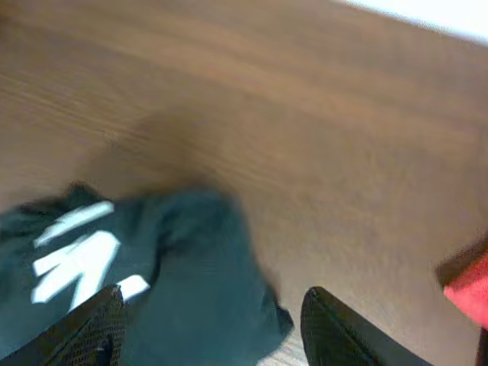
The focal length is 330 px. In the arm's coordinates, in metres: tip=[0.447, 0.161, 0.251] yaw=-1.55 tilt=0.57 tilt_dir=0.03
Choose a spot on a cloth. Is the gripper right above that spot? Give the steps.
Cloth: pixel (209, 319)
Spot straight below the gripper: (215, 255)
Gap right in the picture ≈ -0.005 m
Gap up in the picture ≈ -0.054 m
Picture right, in the arm's axes = (cos(yaw), sin(yaw)) = (cos(-1.55), sin(-1.55)) = (0.021, -1.000)
Picture up, in the arm's axes = (-sin(yaw), cos(yaw)) = (1.000, 0.021)
Move = gap right * picture right + gap up * picture up = -0.005 * (0.021, -1.000) + (-0.054) * (1.000, 0.021) = (-0.054, 0.004) m
Target = tip + move = (0.447, 0.161) + (-0.054, 0.004) = (0.393, 0.165) m
Length of the move = sqrt((-0.054)^2 + 0.004^2) = 0.054 m
Lined up (within 0.02 m)? 0.054 >= 0.02, so no
